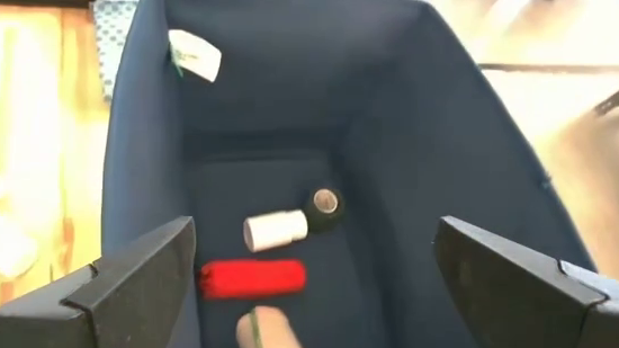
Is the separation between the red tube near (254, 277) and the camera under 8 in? no
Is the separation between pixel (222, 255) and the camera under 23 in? yes
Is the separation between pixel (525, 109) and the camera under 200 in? yes
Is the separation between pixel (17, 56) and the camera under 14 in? no
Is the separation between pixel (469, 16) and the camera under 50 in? no
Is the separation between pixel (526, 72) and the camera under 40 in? no
